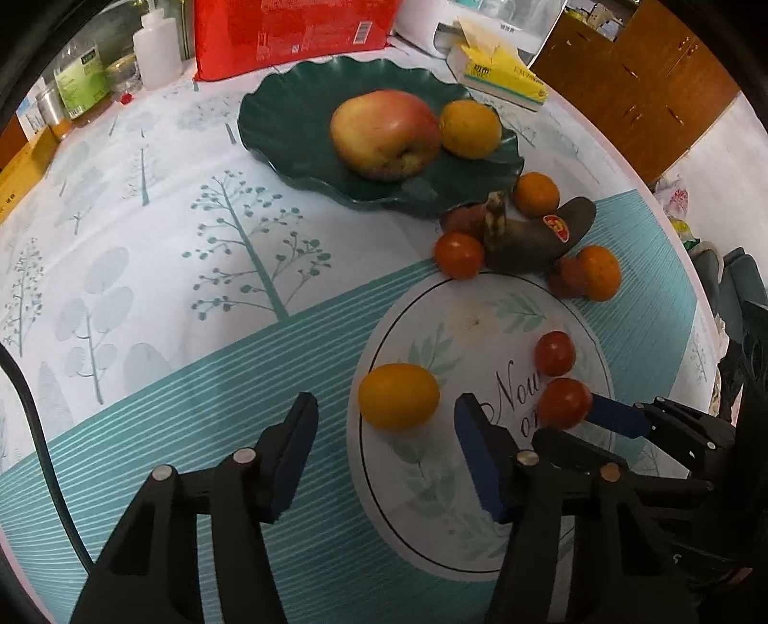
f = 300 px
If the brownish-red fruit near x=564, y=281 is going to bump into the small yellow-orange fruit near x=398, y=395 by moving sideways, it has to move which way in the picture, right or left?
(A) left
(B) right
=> (A)
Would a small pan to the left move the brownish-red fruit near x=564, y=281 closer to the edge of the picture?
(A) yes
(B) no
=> (A)
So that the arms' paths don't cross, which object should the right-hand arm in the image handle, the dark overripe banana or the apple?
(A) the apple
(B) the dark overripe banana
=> (B)
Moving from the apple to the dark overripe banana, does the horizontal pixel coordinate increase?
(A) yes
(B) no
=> (A)
